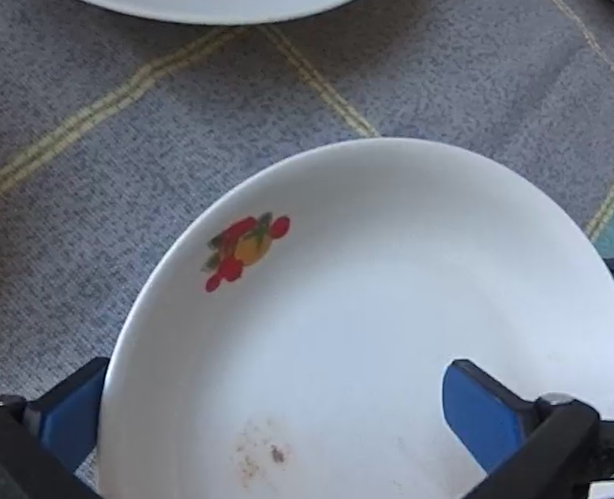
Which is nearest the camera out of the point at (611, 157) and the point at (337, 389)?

the point at (337, 389)

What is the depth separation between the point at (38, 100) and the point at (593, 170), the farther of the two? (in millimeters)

71 mm

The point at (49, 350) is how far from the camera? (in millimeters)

160 mm

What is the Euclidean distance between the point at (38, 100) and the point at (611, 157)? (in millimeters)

245 mm

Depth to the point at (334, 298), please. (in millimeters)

168 mm

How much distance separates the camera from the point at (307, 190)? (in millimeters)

158 mm

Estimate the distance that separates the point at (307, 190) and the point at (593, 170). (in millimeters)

159 mm

